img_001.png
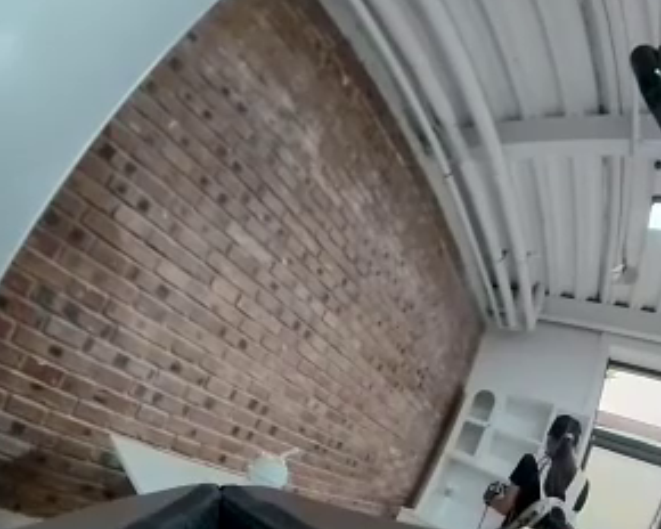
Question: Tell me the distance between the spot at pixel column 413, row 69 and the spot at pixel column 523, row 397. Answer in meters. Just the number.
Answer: 2.52

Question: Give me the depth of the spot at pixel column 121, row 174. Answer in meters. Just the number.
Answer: 0.80

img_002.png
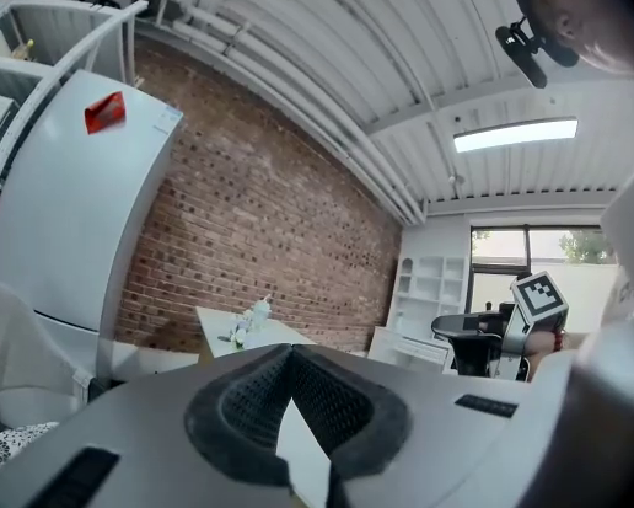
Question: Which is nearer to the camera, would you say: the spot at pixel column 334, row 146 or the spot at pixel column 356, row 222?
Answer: spot at pixel column 334, row 146

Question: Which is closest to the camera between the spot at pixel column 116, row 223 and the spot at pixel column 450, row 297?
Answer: spot at pixel column 116, row 223

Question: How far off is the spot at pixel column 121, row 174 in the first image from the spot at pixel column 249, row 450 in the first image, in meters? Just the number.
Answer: 1.10

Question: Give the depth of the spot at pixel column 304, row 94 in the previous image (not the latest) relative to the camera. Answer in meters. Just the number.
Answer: 1.33

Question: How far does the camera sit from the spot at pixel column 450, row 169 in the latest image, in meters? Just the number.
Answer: 2.16

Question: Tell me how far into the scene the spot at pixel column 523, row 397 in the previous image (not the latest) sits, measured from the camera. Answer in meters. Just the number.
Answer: 2.70

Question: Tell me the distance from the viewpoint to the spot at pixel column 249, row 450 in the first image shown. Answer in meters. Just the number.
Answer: 1.21

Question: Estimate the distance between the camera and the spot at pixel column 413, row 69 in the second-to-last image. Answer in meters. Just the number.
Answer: 1.53

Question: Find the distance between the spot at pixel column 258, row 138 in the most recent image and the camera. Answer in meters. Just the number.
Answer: 1.36

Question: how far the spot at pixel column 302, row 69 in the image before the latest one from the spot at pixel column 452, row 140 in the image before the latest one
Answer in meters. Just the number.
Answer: 0.87

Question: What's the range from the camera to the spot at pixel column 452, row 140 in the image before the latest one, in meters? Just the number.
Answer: 1.81

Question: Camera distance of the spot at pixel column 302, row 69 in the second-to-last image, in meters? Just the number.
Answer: 1.32

